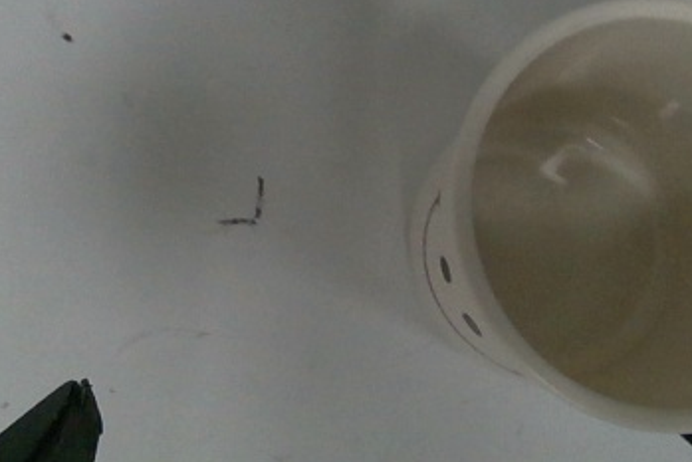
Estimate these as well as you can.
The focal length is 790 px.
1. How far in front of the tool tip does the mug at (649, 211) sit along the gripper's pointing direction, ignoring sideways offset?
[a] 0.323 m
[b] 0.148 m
[b]
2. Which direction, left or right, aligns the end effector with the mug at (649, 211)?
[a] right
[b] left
[a]
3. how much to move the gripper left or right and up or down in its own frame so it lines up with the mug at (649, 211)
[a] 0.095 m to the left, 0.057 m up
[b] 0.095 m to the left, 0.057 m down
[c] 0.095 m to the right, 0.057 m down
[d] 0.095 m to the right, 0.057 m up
[c]
